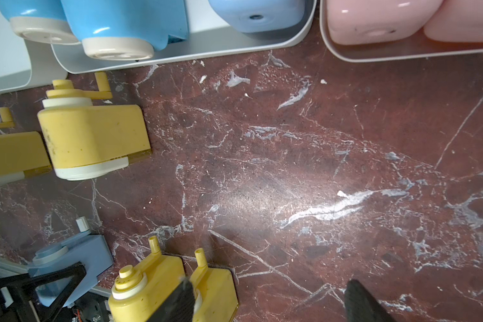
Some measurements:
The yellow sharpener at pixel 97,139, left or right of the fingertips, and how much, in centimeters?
left: 16.9
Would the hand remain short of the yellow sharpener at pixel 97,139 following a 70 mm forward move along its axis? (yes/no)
yes
